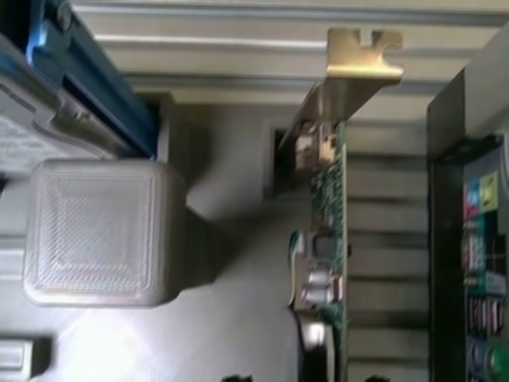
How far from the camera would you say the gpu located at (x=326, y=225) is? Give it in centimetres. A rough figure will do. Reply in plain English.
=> The gpu located at (x=326, y=225) is at a depth of 16 cm.
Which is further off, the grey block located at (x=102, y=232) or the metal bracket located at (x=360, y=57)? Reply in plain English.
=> Between the grey block located at (x=102, y=232) and the metal bracket located at (x=360, y=57), the one lying at greater depth is the metal bracket.
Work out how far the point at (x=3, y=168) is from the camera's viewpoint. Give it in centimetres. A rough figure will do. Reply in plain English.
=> The distance from the camera to the point at (x=3, y=168) is 20 cm.
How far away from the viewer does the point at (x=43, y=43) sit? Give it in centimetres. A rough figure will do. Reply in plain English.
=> Relative to the camera, the point at (x=43, y=43) sits at a depth of 11 cm.
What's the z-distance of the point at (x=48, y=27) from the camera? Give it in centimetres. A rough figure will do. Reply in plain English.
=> From the look of it, the point at (x=48, y=27) is 11 cm from the camera.
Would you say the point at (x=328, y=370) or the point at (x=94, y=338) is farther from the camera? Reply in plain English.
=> Of the point at (x=328, y=370) and the point at (x=94, y=338), the more remote from the camera is the point at (x=94, y=338).
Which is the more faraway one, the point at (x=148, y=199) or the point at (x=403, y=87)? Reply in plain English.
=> Of the point at (x=148, y=199) and the point at (x=403, y=87), the one farther from the camera is the point at (x=403, y=87).
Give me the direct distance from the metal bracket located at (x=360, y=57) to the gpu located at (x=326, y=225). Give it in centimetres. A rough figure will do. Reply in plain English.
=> The distance of the metal bracket located at (x=360, y=57) from the gpu located at (x=326, y=225) is about 7 cm.
